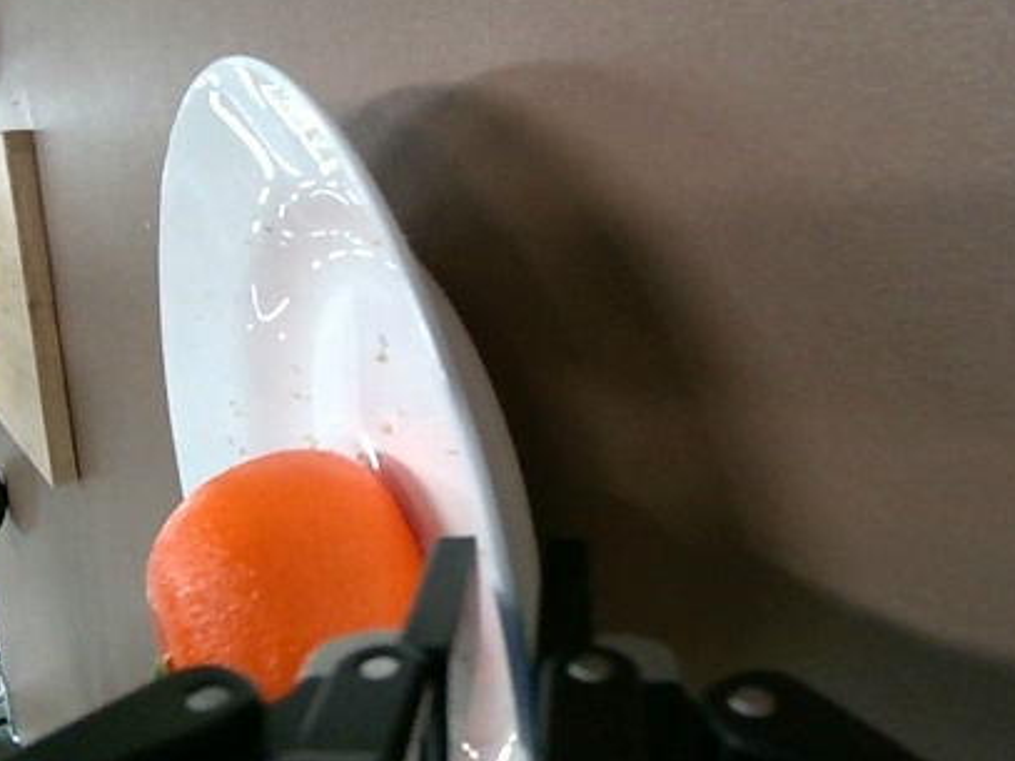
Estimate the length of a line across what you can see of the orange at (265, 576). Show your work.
True span ≈ 5.4 cm
Endpoints: (159, 637), (395, 502)
Span in the image = sqrt((395 - 159)^2 + (637 - 502)^2) = 272 px
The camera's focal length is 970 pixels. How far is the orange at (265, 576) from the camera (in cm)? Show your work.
Distance from the camera = focal length * true span / span in the image = 970 * 5.4 / 272 = 19.3 cm
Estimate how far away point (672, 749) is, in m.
0.11
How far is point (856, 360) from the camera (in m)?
0.14
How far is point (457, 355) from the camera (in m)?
0.16
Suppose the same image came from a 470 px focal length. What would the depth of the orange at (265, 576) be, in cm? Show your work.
Distance from the camera = focal length * true span / span in the image = 470 * 5.4 / 272 = 9.3 cm
